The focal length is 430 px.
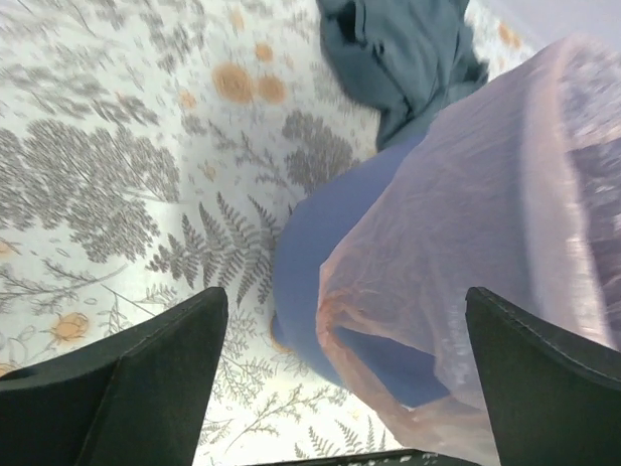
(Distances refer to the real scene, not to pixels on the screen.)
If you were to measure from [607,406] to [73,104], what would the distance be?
375mm

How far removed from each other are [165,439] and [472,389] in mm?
117

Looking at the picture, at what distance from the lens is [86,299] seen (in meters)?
0.322

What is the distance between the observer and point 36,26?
33.5 centimetres

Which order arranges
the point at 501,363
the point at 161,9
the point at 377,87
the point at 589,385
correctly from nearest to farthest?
the point at 589,385 < the point at 501,363 < the point at 161,9 < the point at 377,87

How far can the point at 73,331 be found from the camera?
0.315 m

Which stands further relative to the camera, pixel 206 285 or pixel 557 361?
pixel 206 285

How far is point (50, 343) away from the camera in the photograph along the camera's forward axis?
306mm

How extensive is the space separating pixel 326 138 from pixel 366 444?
1.057 ft

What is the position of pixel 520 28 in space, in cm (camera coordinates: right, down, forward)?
(40.2, -39.1, 78.5)

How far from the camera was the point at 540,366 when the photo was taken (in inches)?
3.45

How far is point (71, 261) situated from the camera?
0.321 m

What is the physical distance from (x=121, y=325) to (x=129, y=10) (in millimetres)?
257

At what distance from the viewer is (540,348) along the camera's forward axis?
0.287 ft

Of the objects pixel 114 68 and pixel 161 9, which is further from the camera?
pixel 161 9

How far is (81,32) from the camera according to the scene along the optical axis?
351 mm

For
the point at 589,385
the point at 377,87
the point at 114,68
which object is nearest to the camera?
the point at 589,385

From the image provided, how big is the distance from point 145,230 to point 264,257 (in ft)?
0.342

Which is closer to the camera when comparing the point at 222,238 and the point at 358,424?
the point at 222,238

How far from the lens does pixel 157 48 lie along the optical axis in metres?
0.382

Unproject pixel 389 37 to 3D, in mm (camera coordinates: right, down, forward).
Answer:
(88, -218, 476)

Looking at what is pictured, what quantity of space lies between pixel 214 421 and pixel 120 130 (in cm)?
24.3

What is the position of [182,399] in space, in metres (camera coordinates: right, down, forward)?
(-0.032, 0.042, 0.114)
